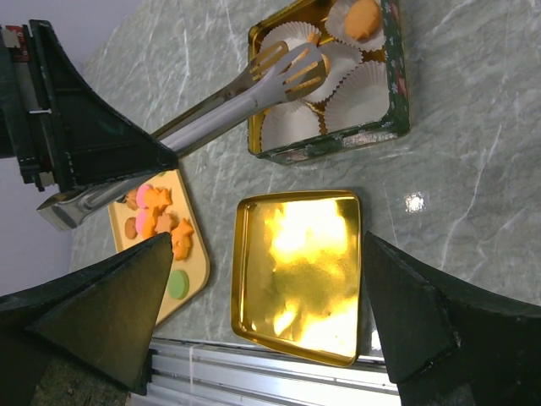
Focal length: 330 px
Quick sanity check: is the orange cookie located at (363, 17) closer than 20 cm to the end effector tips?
No.

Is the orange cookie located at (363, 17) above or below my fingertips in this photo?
Above.

